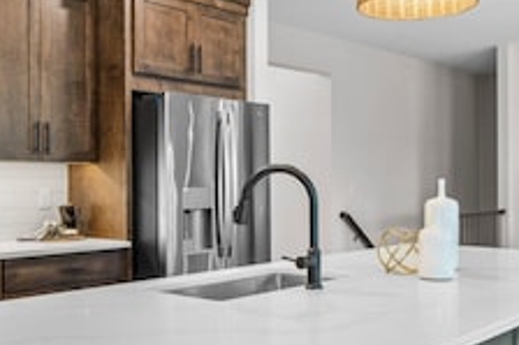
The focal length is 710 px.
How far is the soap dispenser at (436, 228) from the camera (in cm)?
226.8
